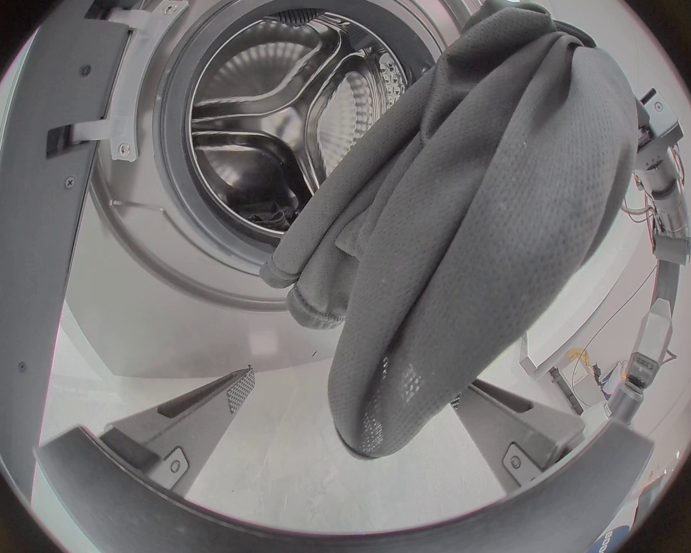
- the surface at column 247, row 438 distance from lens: 275 millimeters
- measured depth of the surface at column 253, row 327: 271 millimeters
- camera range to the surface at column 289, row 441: 308 millimeters
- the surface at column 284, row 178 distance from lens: 420 millimeters
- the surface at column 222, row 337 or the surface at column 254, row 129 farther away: the surface at column 254, row 129
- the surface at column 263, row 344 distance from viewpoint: 317 millimeters
